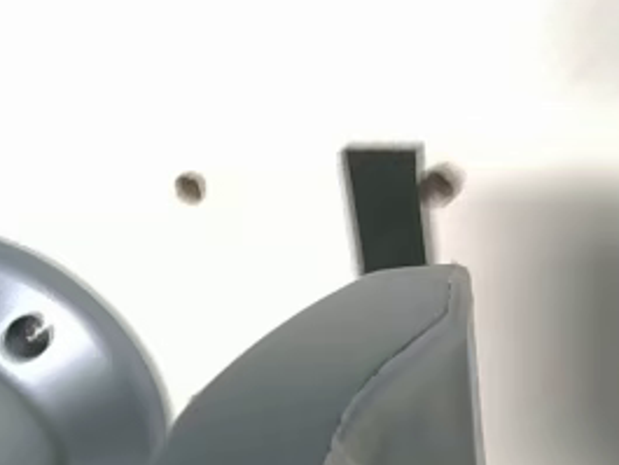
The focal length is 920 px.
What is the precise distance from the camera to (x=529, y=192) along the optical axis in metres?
0.211

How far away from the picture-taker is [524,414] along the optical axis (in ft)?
0.776

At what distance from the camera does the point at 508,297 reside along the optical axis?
0.224 metres

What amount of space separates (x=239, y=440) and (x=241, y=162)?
15.0cm

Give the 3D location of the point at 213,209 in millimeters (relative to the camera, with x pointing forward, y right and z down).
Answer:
(241, -23, -5)

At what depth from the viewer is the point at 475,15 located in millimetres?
200

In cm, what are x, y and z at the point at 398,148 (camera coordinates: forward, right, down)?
(21.8, 2.1, -1.9)

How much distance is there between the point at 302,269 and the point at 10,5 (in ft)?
0.299

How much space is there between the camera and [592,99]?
19.8 cm

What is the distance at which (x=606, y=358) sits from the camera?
221 millimetres

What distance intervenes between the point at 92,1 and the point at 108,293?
0.256 ft

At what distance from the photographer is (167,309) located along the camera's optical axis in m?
0.259

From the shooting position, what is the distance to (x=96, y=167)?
0.812 ft

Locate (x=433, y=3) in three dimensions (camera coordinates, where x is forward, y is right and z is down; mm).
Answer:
(202, 27, -49)

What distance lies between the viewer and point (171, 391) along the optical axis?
0.271 meters

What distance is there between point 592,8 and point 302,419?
0.135 meters
